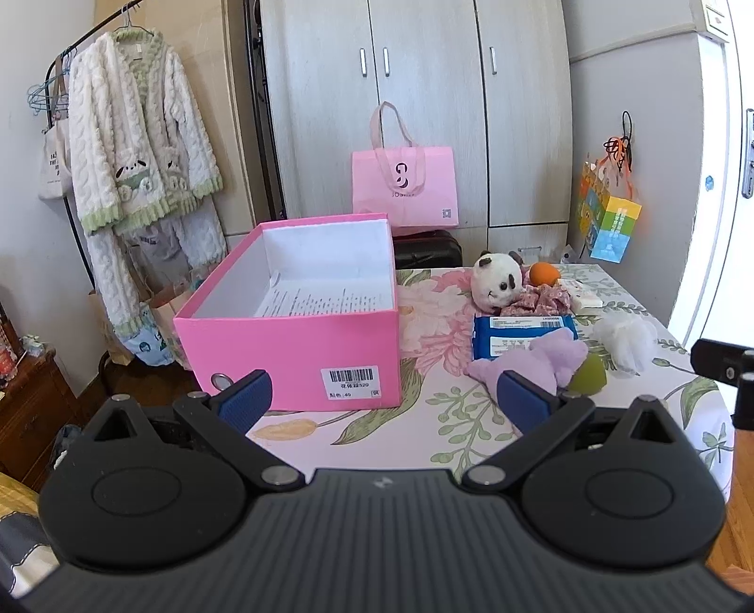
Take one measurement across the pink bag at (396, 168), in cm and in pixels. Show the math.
True size ~ 30.8 cm
Endpoints: (352, 171), (453, 165)
Size in pixels = sqrt((453 - 352)**2 + (171 - 165)**2) = 101 px
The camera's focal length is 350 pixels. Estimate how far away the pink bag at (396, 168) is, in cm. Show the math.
Depth = focal length * true size / size in pixels = 350 * 30.8 / 101 = 106.7 cm
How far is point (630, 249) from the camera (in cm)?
81.9
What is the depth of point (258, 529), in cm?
4.4
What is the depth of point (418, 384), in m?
0.353
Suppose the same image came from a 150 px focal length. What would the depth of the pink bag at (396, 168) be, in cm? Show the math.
Depth = focal length * true size / size in pixels = 150 * 30.8 / 101 = 45.7 cm
